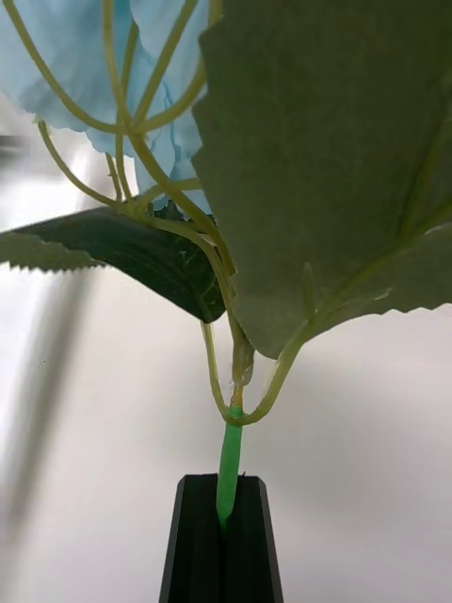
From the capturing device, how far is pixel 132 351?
0.977 ft

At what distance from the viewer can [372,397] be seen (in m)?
0.288

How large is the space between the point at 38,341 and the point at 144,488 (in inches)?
5.45

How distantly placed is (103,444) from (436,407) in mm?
261

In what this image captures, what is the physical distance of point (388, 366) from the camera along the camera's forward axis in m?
0.292

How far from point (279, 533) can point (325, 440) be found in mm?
76

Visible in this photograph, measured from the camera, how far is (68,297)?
0.307 meters

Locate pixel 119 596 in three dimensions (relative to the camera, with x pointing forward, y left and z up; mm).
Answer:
(267, 77, -216)

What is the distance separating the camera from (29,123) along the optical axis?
0.297 meters

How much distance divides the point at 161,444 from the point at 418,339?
22.0 cm

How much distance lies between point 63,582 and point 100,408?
0.415 feet

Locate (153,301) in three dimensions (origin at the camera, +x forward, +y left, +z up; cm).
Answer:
(30.5, 5.8, 0.0)

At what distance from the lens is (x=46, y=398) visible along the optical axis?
29.2 centimetres

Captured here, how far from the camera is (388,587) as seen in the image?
0.867 feet

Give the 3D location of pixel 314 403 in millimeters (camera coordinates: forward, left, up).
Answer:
(288, -71, -80)

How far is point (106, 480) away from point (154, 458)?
4.0cm

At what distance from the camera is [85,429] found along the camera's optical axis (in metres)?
0.288

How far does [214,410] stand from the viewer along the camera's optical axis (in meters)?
0.289
